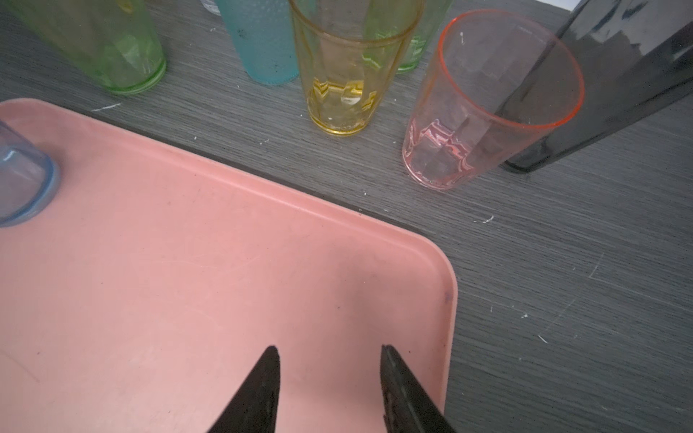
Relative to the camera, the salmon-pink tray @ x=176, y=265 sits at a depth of 17.2 cm.
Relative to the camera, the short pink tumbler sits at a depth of 16.6 cm.
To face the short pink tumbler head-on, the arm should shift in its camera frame up.
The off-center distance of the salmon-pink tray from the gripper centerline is 10.9 cm to the left.
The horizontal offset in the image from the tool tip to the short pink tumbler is 11.6 cm to the right.
